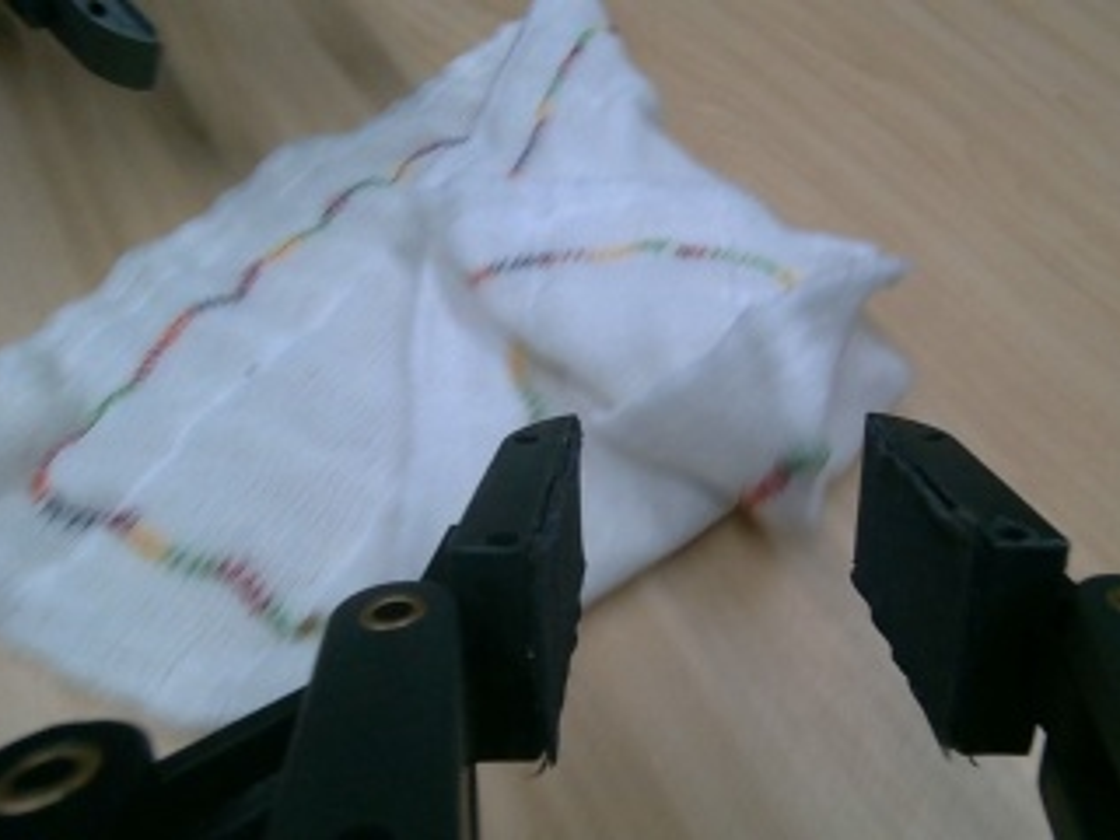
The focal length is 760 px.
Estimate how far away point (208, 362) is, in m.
0.186
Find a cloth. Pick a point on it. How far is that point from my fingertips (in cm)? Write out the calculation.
Where the fingertips would meet: at (720, 464), depth ≈ 11.2 cm
Cloth: at (477, 267), depth ≈ 18.2 cm
Forward = object depth - fingertip depth = 18.2 - 11.2 = 7.0 cm
Right of the fingertips ≈ -5.2 cm
Down from the fingertips ≈ -4.3 cm
Straight-line distance = √(forward² + right² + down²) = √(7.0² + (-5.2)² + (-4.3)²) = 9.7 cm
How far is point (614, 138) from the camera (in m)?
0.202
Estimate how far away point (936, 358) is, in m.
0.216
